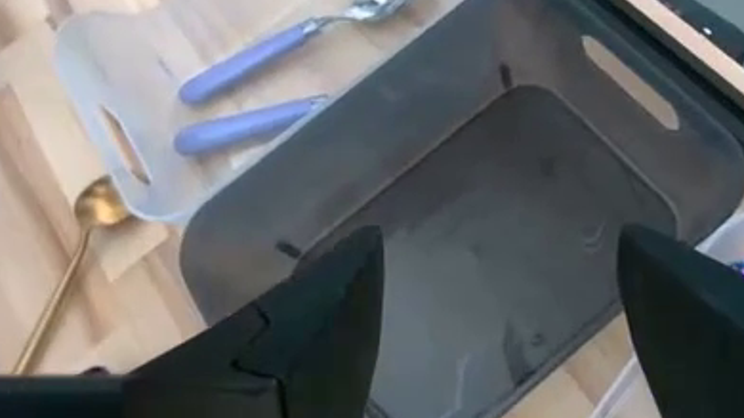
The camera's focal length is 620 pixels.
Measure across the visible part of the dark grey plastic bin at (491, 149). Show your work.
Real size ≈ 15.5 cm
Opposite edges: (350, 90), (574, 350)
Apparent size = √((574 − 350)² + (350 − 90)²) = 343 px
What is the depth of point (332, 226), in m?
0.33
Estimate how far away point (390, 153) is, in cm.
31.5
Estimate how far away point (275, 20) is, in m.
0.39
